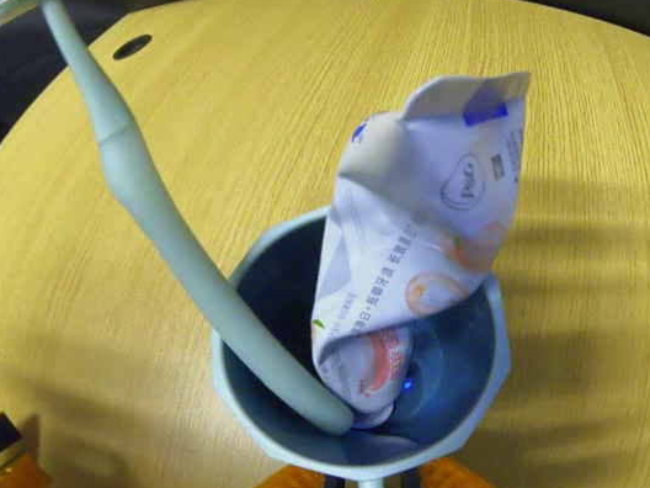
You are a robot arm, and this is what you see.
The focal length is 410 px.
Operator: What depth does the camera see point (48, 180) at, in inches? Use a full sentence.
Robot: Seen from the camera, point (48, 180) lies at a depth of 11.8 in.
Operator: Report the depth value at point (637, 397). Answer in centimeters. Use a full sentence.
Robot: The range from the camera to point (637, 397) is 13.4 cm.
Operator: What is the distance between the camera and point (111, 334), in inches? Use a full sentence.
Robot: The z-distance from the camera to point (111, 334) is 8.4 in.
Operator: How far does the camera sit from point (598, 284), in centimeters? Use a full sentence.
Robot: Point (598, 284) lies at roughly 16.6 cm from the camera.
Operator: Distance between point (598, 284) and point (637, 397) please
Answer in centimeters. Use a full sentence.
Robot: In the real scene, point (598, 284) and point (637, 397) are separated by 7.1 cm, point to point.
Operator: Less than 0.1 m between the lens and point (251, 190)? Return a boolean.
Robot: False
